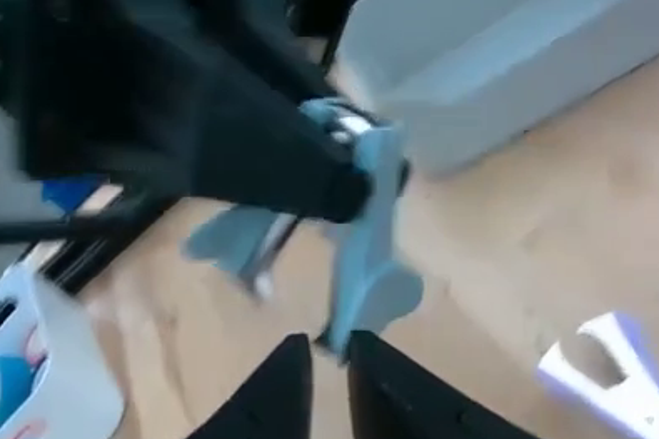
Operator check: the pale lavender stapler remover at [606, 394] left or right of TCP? I'm going with right.
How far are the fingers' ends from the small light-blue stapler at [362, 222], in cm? The small light-blue stapler at [362, 222] is 2.7 cm away.
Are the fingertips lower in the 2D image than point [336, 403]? No.
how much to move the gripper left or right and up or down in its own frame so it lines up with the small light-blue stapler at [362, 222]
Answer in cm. The alignment correction needed for the small light-blue stapler at [362, 222] in the gripper frame is 0.8 cm to the right and 2.4 cm up.
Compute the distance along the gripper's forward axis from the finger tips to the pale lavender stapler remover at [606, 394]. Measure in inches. 3.7 in along the approach axis.
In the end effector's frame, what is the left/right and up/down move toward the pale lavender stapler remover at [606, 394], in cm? In the tool frame, pointing the fingers straight at the pale lavender stapler remover at [606, 394] calls for a shift of 12.9 cm to the right and 7.6 cm down.
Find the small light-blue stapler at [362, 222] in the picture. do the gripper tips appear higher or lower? In the picture, the gripper tips appear lower than the small light-blue stapler at [362, 222].
